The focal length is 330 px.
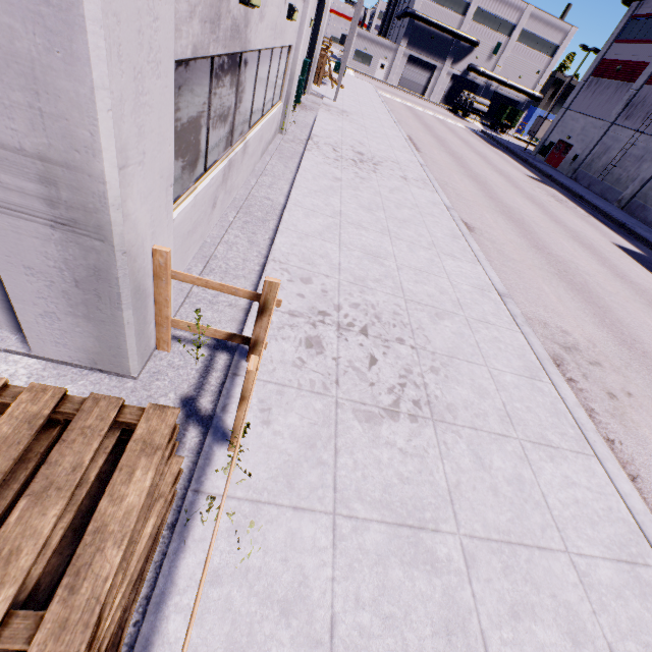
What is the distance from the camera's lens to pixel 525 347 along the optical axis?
5965 mm

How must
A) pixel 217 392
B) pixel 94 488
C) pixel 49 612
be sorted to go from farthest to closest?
pixel 217 392, pixel 94 488, pixel 49 612

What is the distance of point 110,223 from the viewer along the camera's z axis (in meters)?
2.23

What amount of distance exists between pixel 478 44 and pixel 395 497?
7029 centimetres

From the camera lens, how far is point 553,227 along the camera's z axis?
49.7 feet

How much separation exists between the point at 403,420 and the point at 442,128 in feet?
116

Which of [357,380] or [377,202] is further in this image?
[377,202]

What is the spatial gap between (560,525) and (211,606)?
3.56 meters

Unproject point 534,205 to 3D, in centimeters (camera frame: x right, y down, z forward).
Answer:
(1127, -653, 1764)

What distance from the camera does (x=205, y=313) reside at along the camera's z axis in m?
4.34

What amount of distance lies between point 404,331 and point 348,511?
9.65 feet

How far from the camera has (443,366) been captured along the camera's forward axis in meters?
4.85

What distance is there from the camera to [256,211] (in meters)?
6.89

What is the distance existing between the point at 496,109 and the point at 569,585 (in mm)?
73386

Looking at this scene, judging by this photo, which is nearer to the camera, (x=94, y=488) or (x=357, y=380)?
(x=94, y=488)

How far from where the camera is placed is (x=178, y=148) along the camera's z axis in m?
3.73

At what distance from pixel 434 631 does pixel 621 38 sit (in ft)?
162

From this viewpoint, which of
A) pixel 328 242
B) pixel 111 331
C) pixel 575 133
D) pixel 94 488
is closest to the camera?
pixel 94 488

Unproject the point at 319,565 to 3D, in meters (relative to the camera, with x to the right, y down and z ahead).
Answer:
(-0.05, 1.89, 2.57)

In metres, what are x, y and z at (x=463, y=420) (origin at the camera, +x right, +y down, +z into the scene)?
(1.76, 1.21, 4.18)

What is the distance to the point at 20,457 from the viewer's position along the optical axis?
1674 millimetres

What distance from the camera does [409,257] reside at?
7.24 metres

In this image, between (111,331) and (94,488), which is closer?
(94,488)
